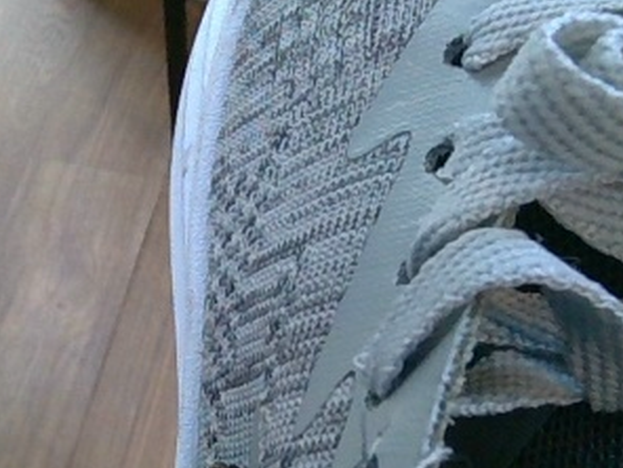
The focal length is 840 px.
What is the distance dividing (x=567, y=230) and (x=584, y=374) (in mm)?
14

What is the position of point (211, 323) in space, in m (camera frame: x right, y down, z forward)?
(-0.012, 0.011, 0.104)

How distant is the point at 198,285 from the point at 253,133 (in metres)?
0.021

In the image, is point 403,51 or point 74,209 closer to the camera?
point 403,51

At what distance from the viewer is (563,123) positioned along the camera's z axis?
0.253 ft

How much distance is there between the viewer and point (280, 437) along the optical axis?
8.6cm

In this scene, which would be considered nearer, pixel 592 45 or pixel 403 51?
pixel 592 45

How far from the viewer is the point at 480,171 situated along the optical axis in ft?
0.275

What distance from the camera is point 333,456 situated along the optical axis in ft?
0.251

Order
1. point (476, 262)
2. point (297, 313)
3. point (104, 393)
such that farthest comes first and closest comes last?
point (104, 393) → point (297, 313) → point (476, 262)

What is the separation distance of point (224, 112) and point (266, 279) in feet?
0.089

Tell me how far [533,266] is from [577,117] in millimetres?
14

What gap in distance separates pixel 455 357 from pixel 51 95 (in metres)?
0.887

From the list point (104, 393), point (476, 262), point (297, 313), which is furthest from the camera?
point (104, 393)

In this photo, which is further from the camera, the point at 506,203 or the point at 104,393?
the point at 104,393

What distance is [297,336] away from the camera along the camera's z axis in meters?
0.093

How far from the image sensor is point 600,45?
0.256ft

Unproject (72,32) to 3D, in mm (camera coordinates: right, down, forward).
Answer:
(-273, -230, 952)

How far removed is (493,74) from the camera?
0.320 feet

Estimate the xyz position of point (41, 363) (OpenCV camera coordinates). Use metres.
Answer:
(-0.237, 0.113, 0.710)

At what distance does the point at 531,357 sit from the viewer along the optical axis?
8.4cm

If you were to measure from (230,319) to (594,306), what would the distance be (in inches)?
1.67

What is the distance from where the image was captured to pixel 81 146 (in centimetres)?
85.0
